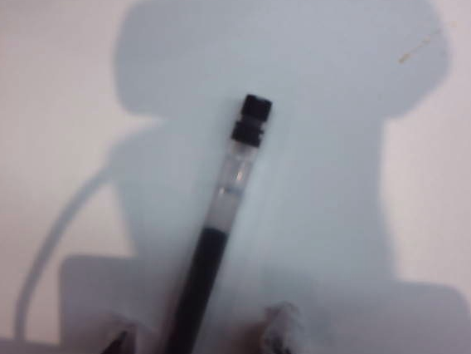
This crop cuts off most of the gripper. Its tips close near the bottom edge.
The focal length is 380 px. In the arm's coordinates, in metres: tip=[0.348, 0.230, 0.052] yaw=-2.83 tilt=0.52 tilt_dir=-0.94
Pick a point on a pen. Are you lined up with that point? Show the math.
Pen: pixel (216, 244)
Spot straight below the gripper: (208, 328)
Error right in the picture ~ 0.001 m
Error up in the picture ~ 0.023 m
Picture right, in the arm's axes = (cos(yaw), sin(yaw)) = (cos(-2.83), sin(-2.83)) = (-0.952, -0.307)
Picture up, in the arm's axes = (-sin(yaw), cos(yaw)) = (0.307, -0.952)
Move = error right * picture right + error up * picture up = 0.001 * (-0.952, -0.307) + 0.023 * (0.307, -0.952) = (0.006, -0.022) m
Target = tip + move = (0.348, 0.230) + (0.006, -0.022) = (0.354, 0.208) m
Distance to move = sqrt(0.006**2 + (-0.022)**2) = 0.023 m
Lined up (within 0.02 m)? 0.023 >= 0.02, so no
